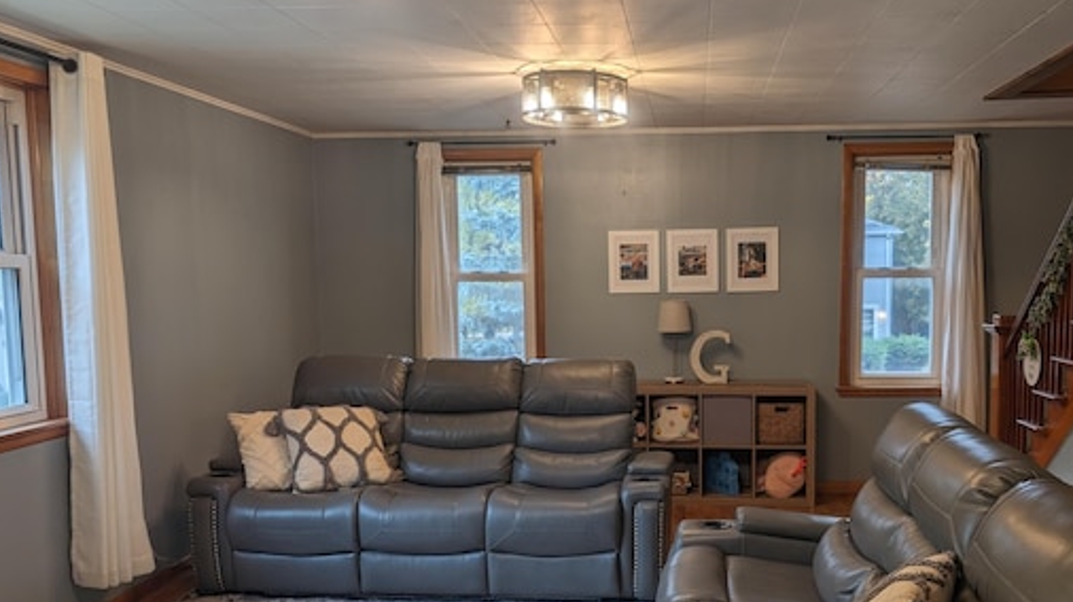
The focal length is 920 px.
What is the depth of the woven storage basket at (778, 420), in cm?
575.4
